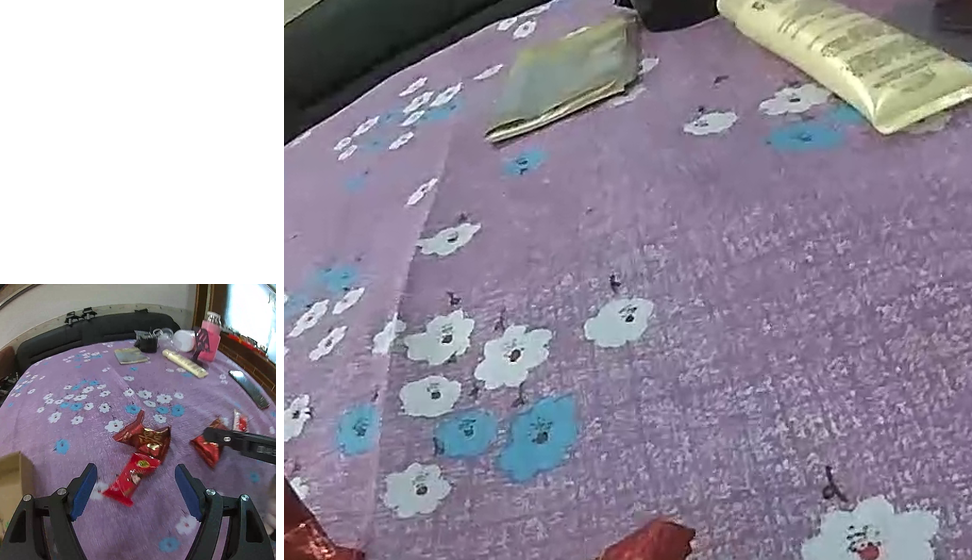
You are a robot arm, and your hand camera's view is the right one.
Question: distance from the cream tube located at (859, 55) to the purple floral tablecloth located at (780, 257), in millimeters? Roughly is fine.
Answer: about 95mm

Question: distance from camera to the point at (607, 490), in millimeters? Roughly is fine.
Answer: about 142mm

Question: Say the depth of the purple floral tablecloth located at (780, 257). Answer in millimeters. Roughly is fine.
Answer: about 175mm

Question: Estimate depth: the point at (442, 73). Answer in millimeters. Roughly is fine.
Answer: about 475mm

